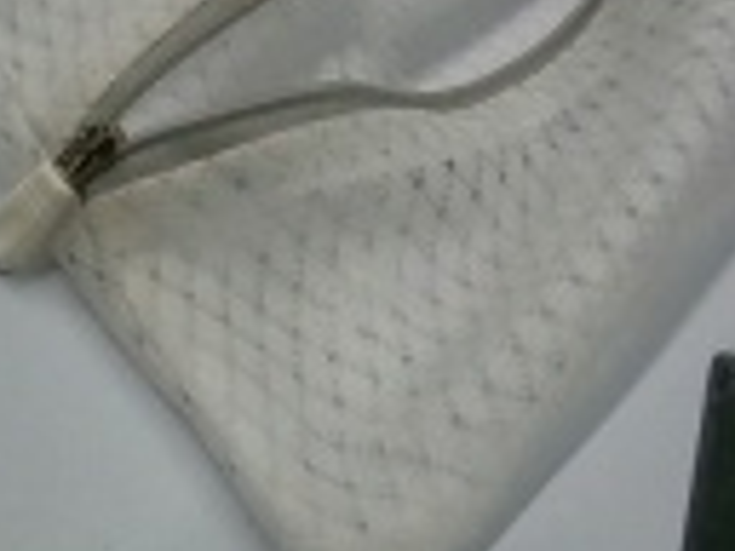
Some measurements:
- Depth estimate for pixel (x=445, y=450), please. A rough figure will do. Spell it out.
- Nineteen centimetres.
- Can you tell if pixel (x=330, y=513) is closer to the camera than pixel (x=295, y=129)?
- Yep.
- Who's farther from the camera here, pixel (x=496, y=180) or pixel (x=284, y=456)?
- Pixel (x=496, y=180).
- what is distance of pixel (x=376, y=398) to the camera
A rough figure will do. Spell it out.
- Twenty centimetres.
